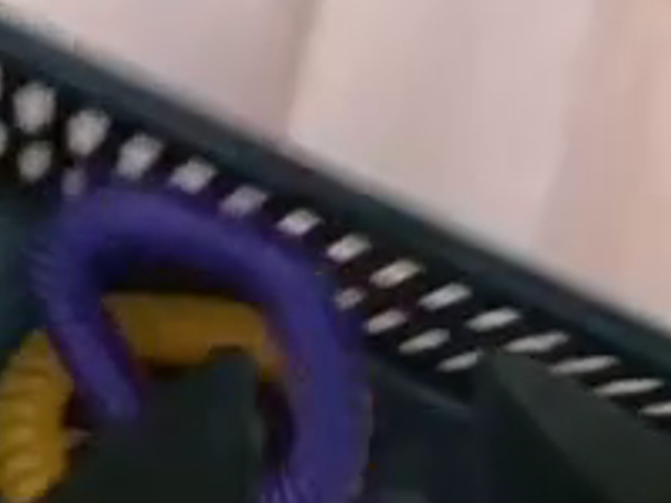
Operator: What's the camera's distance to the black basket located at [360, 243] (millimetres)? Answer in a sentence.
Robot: The black basket located at [360, 243] is at a depth of 133 mm.
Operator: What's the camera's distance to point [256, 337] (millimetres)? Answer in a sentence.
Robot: Point [256, 337] is at a depth of 144 mm.
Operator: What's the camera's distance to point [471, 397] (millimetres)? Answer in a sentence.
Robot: Point [471, 397] is at a depth of 174 mm.
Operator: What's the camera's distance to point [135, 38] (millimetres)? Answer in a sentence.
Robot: Point [135, 38] is at a depth of 169 mm.
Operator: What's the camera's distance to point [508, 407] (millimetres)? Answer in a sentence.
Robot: Point [508, 407] is at a depth of 96 mm.
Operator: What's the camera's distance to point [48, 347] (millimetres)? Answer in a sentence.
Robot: Point [48, 347] is at a depth of 155 mm.
